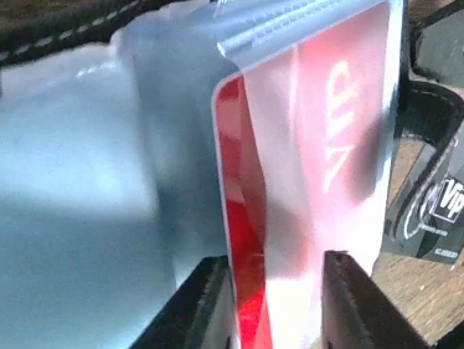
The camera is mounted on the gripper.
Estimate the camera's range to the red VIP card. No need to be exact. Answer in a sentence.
In this image, the depth of the red VIP card is roughly 4 in.
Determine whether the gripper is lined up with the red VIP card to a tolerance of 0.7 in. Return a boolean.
false
